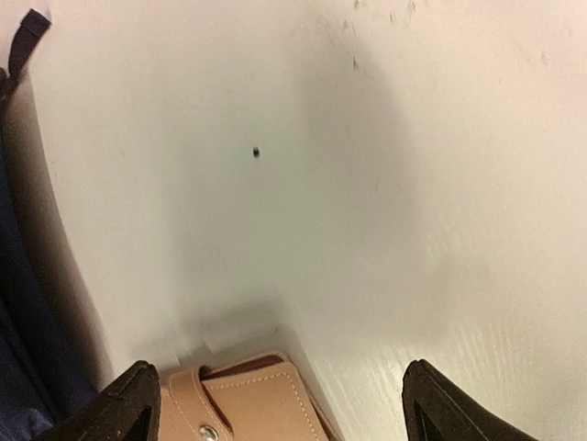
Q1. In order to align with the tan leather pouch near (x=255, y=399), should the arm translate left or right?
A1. left

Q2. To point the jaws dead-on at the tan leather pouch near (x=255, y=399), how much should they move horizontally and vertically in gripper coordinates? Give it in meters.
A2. left: 0.016m, down: 0.039m

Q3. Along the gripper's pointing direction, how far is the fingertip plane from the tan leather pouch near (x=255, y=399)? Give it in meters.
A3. 0.016m

